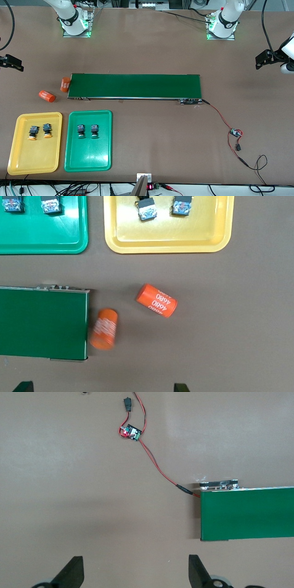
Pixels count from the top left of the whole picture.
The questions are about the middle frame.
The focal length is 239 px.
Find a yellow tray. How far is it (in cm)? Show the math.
Location: (169, 236)
Edge pixels: (103, 203), (233, 203)
Apparent size = 233 - 103 = 130 px
Physical size: about 26.8 cm
Distance = focal length * physical size / apparent size = 239 * 26.8 / 130 = 49.3 cm
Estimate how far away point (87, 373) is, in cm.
60.2
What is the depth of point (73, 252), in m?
0.515
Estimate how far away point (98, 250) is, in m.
0.534
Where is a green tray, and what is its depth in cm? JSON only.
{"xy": [24, 233], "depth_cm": 52.8}
